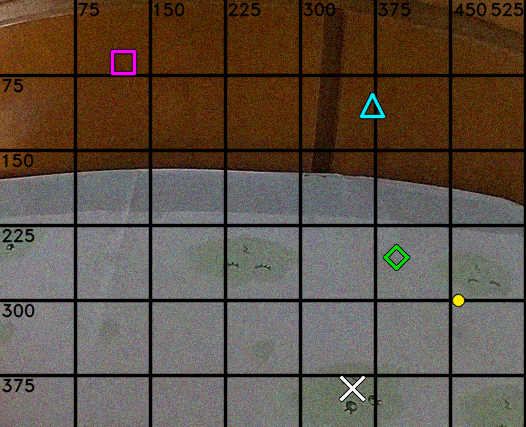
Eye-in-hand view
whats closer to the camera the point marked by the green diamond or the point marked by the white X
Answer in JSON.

{"value": "point marked by the white X"}

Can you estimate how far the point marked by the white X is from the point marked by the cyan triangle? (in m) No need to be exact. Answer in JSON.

{"value_m": 0.26}

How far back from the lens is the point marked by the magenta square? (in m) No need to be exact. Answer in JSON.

{"value_m": 0.37}

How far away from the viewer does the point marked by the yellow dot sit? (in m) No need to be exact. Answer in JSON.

{"value_m": 0.31}

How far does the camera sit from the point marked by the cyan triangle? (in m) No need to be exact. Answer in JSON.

{"value_m": 0.41}

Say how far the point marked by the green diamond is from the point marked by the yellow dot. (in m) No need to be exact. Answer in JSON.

{"value_m": 0.06}

